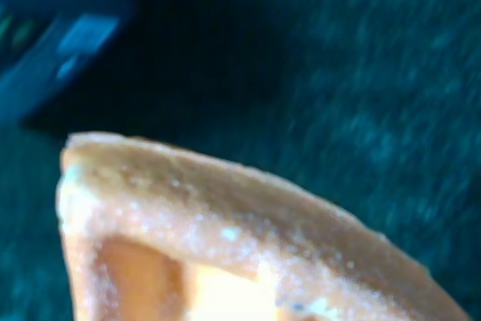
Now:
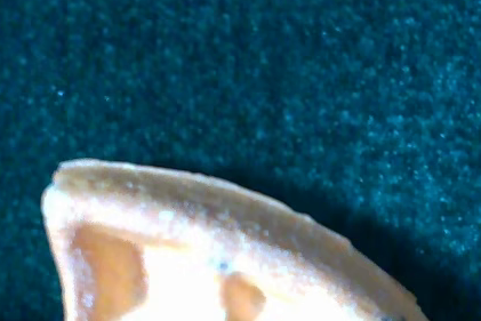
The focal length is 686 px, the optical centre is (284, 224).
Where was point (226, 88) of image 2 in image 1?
out of view
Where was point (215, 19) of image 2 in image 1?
out of view
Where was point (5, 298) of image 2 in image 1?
out of view
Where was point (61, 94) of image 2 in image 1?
out of view
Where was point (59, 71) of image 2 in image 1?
out of view
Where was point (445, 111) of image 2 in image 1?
out of view
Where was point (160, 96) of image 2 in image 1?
out of view
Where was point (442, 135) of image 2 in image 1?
out of view
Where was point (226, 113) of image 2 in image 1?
out of view
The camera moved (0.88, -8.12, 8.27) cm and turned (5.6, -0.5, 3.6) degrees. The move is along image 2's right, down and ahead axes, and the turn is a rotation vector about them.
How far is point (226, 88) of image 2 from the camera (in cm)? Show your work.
Same point in image 1: out of view, so can't triangulate
Depth by eye ≈ 13.7 cm
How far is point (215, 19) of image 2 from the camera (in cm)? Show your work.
Same point in image 1: out of view, so can't triangulate
Depth by eye ≈ 13.5 cm
